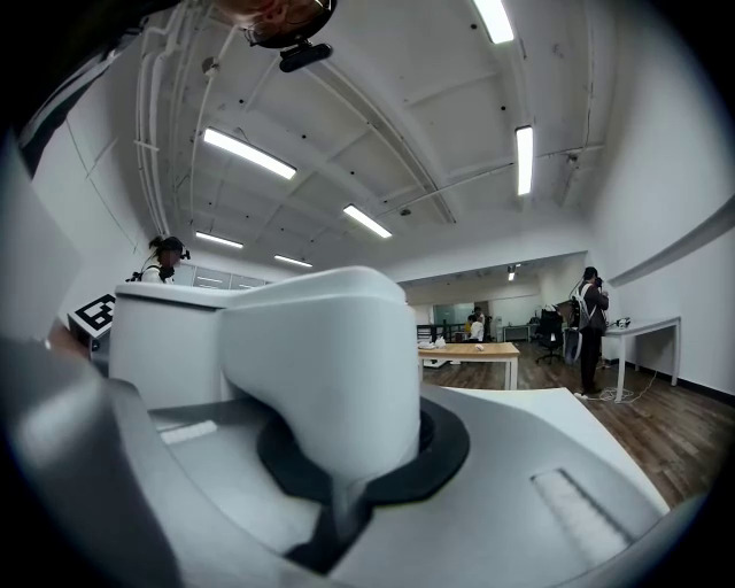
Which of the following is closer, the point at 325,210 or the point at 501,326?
the point at 325,210

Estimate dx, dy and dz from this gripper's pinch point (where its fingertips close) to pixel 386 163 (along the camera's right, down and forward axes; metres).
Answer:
(0.247, -2.049, 2.270)

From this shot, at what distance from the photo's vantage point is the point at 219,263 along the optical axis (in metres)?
3.966

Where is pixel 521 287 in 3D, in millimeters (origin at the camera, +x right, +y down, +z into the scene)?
(4805, -69, 4496)

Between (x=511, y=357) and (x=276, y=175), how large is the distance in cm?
403.9

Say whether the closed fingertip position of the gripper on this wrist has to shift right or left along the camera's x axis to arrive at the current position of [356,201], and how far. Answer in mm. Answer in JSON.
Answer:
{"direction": "left", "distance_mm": 299}

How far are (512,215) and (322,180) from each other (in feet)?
12.351

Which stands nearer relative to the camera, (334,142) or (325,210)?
(334,142)

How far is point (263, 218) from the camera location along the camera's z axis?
3839mm

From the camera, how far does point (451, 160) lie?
2076mm

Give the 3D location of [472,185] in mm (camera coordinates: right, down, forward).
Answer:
(1752, -1808, 2478)

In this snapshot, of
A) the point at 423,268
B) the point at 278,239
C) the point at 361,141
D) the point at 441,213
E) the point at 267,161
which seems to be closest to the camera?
the point at 267,161

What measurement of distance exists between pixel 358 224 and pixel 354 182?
4.628ft

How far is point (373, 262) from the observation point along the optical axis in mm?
4915

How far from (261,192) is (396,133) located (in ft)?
9.467

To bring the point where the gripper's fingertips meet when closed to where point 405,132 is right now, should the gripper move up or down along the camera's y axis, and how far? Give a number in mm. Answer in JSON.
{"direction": "up", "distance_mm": 2021}

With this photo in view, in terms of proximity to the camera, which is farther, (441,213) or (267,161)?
(441,213)

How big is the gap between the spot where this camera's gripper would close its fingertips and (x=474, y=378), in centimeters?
320.8

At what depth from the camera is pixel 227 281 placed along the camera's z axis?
4092 mm

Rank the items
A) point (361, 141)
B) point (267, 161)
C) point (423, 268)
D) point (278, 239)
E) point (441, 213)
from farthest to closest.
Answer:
point (278, 239) → point (423, 268) → point (441, 213) → point (361, 141) → point (267, 161)

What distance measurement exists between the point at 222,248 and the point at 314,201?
3228 mm

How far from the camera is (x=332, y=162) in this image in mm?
2373

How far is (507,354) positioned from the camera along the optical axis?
1023 mm

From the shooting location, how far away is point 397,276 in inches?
171.64

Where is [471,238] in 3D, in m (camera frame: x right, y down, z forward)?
(2.121, -1.093, 3.291)

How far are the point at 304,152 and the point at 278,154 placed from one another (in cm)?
44.6

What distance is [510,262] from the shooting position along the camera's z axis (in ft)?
9.028
